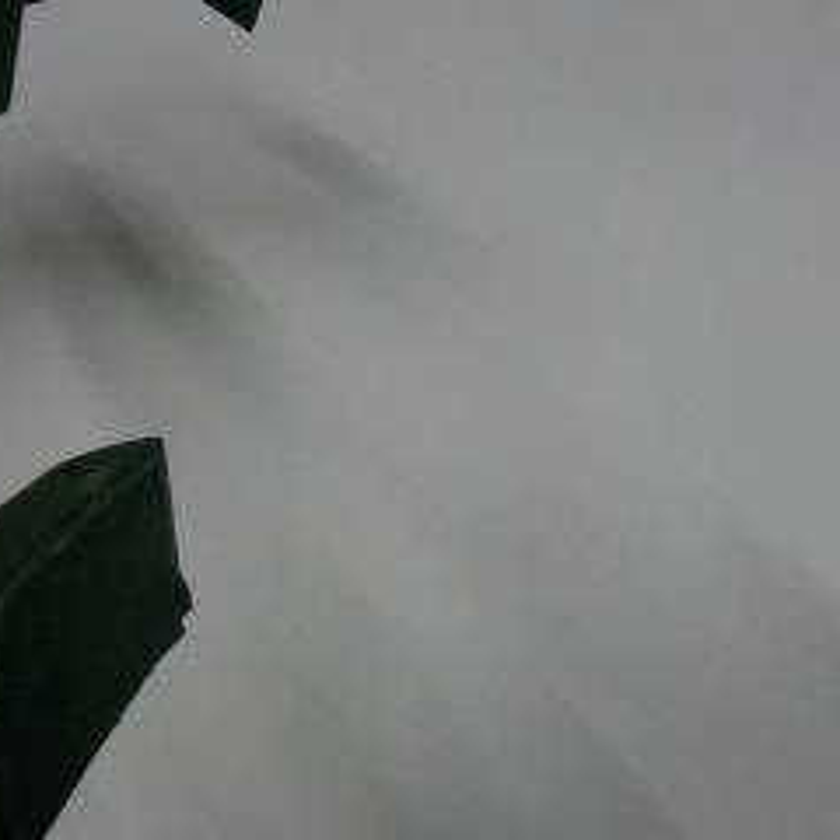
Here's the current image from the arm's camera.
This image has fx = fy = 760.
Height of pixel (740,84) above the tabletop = 0.0 cm
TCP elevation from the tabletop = 5.2 cm
